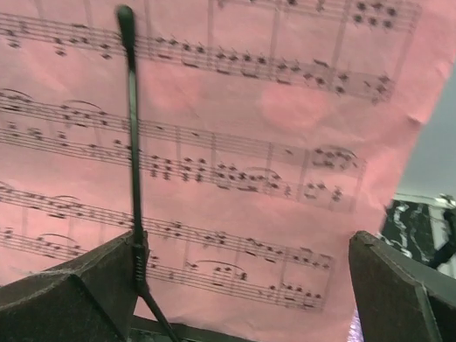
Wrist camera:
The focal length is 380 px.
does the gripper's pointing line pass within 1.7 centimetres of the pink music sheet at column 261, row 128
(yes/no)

no

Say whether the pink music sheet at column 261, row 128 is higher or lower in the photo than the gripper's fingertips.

higher

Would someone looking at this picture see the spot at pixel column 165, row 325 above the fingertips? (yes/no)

no

